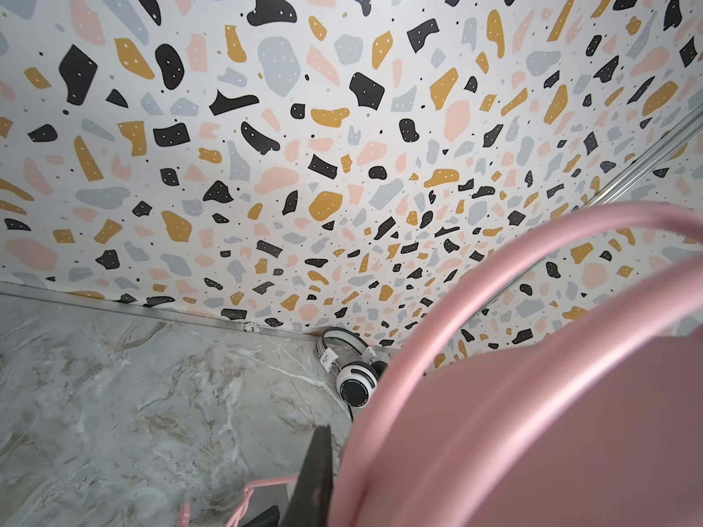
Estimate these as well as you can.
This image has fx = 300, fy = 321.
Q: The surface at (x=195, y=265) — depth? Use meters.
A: 0.552 m.
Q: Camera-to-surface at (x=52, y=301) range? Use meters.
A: 0.477 m.
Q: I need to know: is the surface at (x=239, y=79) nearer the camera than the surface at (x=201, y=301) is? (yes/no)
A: Yes.
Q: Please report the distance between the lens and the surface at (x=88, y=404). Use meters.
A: 0.411 m.
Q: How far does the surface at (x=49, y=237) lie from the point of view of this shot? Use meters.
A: 0.439 m.
